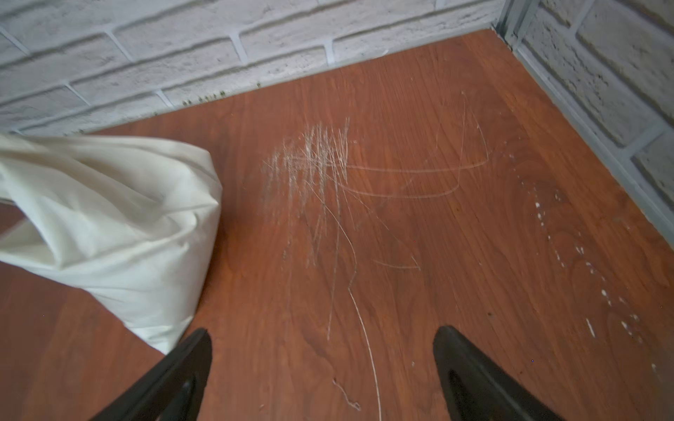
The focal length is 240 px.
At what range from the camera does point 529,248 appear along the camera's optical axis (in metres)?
0.214

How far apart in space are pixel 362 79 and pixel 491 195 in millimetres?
244

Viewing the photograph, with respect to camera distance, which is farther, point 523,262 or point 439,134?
point 439,134

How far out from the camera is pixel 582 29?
26.6 centimetres

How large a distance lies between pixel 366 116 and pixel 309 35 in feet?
0.548

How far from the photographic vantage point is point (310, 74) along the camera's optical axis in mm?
417

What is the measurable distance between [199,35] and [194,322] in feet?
1.264

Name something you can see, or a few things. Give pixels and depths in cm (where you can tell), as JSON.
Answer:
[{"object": "loose thread", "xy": [364, 327]}, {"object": "bag", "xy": [109, 226], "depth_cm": 18.3}]

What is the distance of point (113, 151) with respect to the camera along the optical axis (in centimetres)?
22.3

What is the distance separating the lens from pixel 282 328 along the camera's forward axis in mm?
224

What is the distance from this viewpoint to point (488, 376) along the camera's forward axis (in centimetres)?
6.6

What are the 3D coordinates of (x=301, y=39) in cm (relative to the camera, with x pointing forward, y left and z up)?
(38.4, 3.9, 25.3)

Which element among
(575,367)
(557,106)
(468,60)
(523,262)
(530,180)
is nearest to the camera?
(575,367)

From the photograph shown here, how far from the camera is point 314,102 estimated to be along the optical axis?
1.204 ft

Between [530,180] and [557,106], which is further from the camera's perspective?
[557,106]

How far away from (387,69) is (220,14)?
0.855ft

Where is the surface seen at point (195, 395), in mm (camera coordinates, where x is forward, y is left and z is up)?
(86, 47, -65)

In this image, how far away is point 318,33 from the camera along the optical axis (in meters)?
0.377
